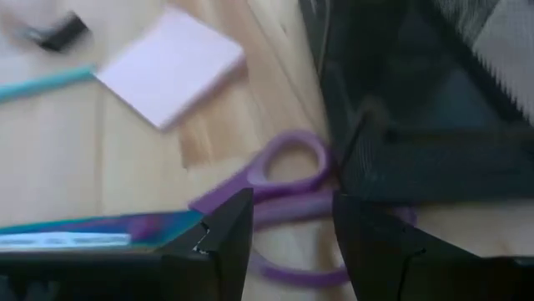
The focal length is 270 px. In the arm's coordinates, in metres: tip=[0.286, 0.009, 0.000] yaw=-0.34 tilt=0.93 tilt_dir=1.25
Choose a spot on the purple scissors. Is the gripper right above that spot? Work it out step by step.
Purple scissors: at (292, 196)
Going straight down, the gripper lands at: (291, 214)
Error right in the image ≈ 0.000 m
Error up in the image ≈ 0.008 m
Image right, in the arm's axes = (cos(yaw), sin(yaw)) = (cos(-0.34), sin(-0.34)) = (0.943, -0.333)
Image up, in the arm's axes = (-sin(yaw), cos(yaw)) = (0.333, 0.943)
Move = error right * image right + error up * image up = 0.000 * (0.943, -0.333) + 0.008 * (0.333, 0.943) = (0.003, 0.008) m
Goal = tip + move = (0.286, 0.009) + (0.003, 0.008) = (0.289, 0.017) m
Distance to move = sqrt(0.003^2 + 0.008^2) = 0.009 m
Lined up (within 0.02 m)? 0.009 < 0.02, so yes
